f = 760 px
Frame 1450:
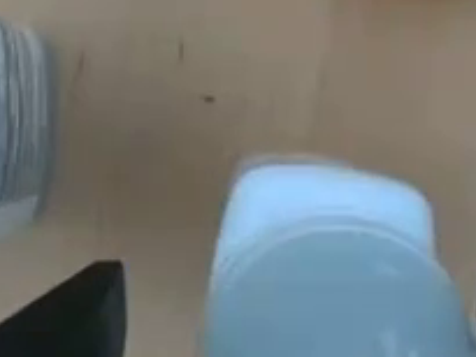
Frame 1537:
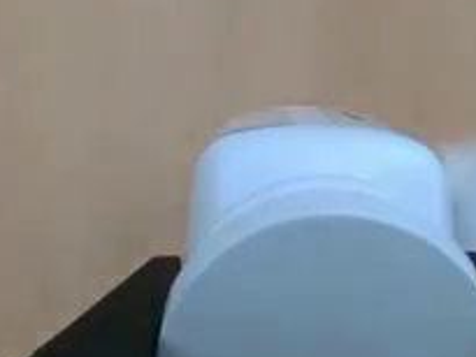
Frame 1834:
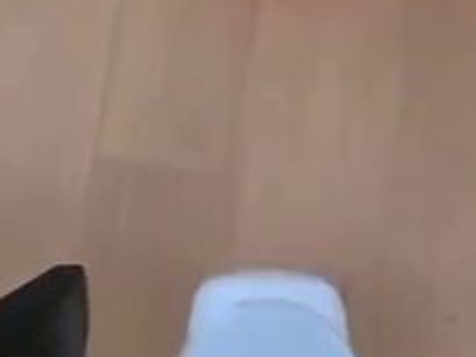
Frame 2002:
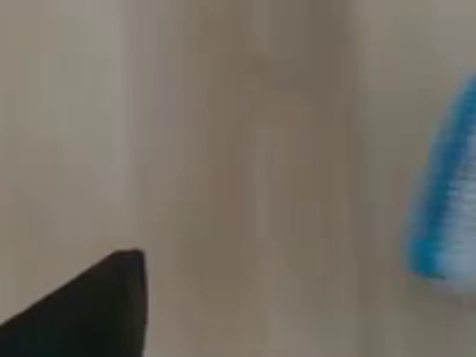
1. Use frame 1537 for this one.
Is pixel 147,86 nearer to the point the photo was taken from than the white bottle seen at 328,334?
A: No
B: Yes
A
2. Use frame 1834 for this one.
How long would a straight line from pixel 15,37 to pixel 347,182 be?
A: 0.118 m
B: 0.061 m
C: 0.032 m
A
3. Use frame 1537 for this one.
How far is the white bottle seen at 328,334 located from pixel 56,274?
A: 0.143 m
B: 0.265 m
A
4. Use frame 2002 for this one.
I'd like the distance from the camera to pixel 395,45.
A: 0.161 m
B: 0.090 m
A
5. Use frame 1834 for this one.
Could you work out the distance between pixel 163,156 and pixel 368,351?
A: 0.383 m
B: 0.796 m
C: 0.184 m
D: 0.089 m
D
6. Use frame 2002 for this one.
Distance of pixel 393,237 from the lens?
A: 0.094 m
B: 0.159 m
B
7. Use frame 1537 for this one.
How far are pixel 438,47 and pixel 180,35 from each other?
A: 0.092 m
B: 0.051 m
A
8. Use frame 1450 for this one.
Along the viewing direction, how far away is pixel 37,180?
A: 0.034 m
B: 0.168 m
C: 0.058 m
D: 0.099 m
B
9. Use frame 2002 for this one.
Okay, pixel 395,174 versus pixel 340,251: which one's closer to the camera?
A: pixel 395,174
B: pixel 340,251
A
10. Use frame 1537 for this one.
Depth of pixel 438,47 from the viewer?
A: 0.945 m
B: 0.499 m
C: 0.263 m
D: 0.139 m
C
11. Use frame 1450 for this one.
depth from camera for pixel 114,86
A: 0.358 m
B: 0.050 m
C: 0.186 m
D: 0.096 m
C
